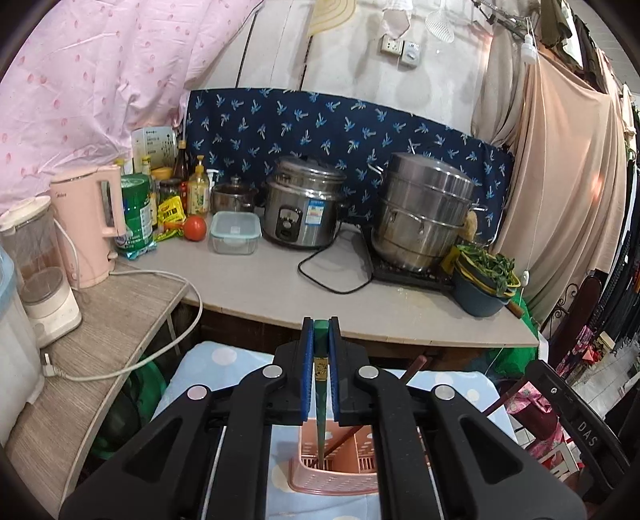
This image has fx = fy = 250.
Q: Could you check if the counter at (280,288) is closer to the camera than 97 centimetres? (Y/N)
A: Y
Q: Could you check if the steel steamer pot at (424,216) is closer to the camera than 100 centimetres? (Y/N)
A: Y
Q: Could you check if the dark red chopstick at (414,370) is closer to the camera than 34 centimetres? (Y/N)
A: Y
Q: Could you check if the spot at (327,294) is closer to the camera than 40 centimetres? (Y/N)
A: N
Q: Could you check if the rice cooker at (306,206) is closer to the camera than 29 centimetres? (Y/N)
A: N
Q: Could you check if the green chopstick at (320,384) is closer to the camera than 5.8 centimetres? (Y/N)
A: N
